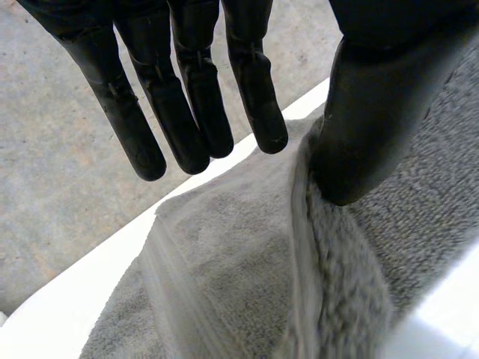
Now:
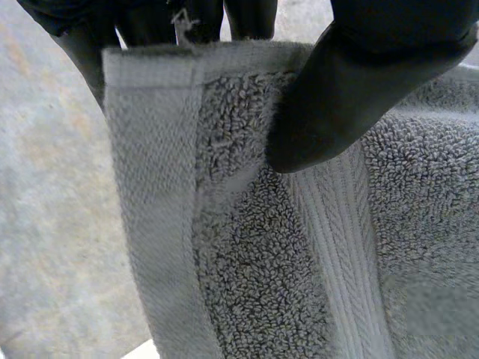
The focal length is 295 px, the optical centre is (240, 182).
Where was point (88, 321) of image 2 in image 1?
[36, 226]
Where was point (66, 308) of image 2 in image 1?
[6, 215]
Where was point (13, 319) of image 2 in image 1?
out of view
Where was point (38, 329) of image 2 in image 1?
out of view
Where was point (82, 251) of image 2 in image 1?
[9, 154]
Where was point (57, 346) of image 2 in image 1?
[7, 252]
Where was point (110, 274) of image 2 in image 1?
[49, 177]
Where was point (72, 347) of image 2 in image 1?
[24, 252]
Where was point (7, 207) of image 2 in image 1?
out of view
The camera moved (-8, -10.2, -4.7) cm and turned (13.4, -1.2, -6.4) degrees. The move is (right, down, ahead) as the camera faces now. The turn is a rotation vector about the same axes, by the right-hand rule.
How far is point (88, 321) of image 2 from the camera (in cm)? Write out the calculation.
Match in image 1: (36, 226)
Lens distortion: small
Without the rotation = (36, 226) rotated by (-13.4, 1.2, 6.4) degrees = (26, 275)
Parallax in x = 26 − 88 = -62 px
Pixels from centre = 26 − 240 = -214 px
Depth = (focal length × move right − pixels from centre × move ahead) / parallax = (295 × (-8) − (-214) × (-4.7)) / (-62) = (-2360 − 1005.8) / (-62) = -3365.8 / (-62) = 54.3 cm
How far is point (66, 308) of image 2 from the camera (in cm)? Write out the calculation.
Match in image 1: (6, 215)
Lens distortion: small
Without the rotation = (6, 215) rotated by (-13.4, 1.2, 6.4) degrees = (0, 259)
Parallax in x = 0 − 66 = -66 px
Pixels from centre = 0 − 240 = -240 px
Depth = (focal length × move right − pixels from centre × move ahead) / parallax = (295 × (-8) − (-240) × (-4.7)) / (-66) = (-2360 − 1128) / (-66) = -3488 / (-66) = 52.8 cm
